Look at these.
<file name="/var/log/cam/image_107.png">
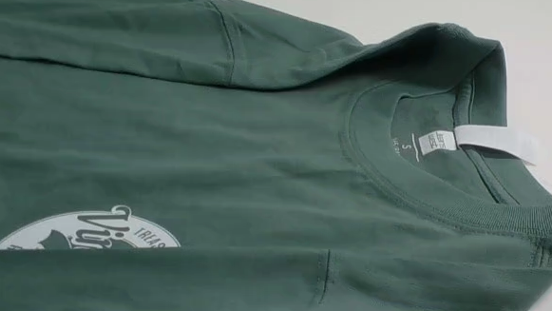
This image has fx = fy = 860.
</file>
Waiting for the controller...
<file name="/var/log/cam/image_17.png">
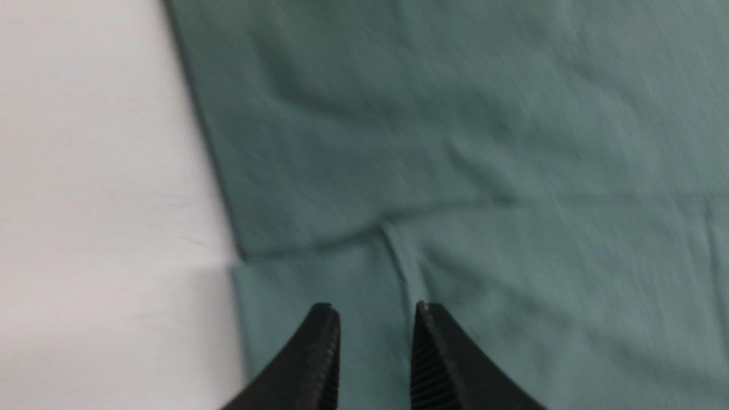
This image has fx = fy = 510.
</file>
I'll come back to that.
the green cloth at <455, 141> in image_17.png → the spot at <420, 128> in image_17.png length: 1.3 cm.
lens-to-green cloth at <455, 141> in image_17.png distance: 18.2 cm.
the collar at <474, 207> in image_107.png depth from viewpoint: 40.1 cm.
